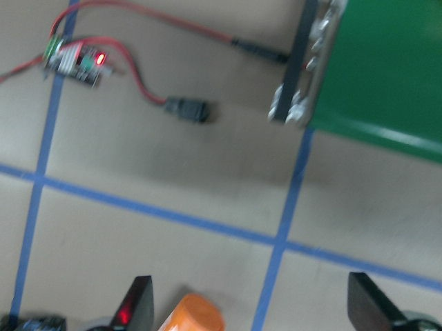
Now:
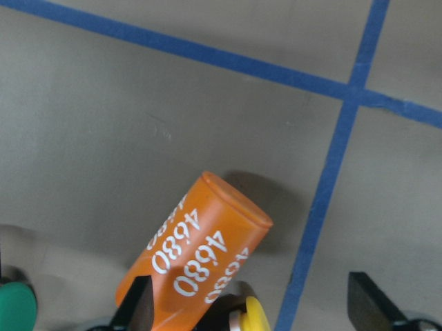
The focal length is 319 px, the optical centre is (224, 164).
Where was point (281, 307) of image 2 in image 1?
out of view
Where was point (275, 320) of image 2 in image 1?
out of view
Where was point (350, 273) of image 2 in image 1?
on the gripper
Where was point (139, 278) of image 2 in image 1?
on the gripper
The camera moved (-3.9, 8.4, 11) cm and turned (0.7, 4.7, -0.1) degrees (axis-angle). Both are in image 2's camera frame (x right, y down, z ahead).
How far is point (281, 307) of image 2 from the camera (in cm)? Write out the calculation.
Same point in image 1: out of view, so can't triangulate
Depth by eye ≈ 20.1 cm
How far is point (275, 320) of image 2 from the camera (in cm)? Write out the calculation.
Same point in image 1: out of view, so can't triangulate
Depth by eye ≈ 20.2 cm
